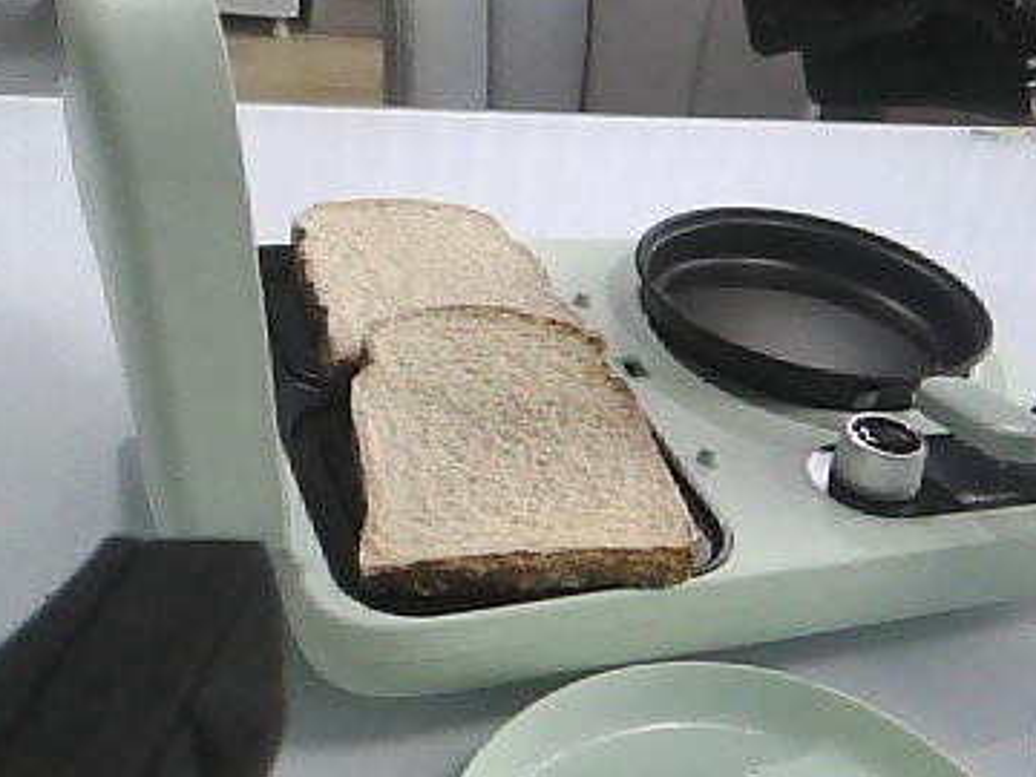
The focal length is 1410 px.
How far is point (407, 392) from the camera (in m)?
0.489
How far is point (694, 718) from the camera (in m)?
0.473
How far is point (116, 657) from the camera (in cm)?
8.9
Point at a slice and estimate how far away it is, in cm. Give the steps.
Position in the image: (516, 476)
Edge pixels: (360, 457), (653, 441)
Size in pixels = √((653 − 360)² + (457 − 441)²) = 293 px
Actual size ≈ 10.2 cm
Depth = focal length × actual size ÷ size in pixels = 1410 × 10.2 ÷ 293 = 49.1 cm
